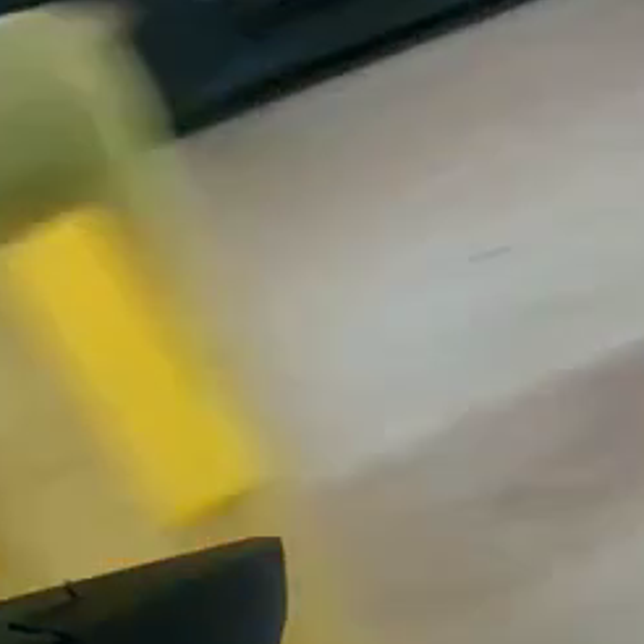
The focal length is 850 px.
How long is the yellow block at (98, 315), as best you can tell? About 7.5 centimeters
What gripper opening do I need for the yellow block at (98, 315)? About 2.8 centimeters
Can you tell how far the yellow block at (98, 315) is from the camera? About 19.5 centimeters
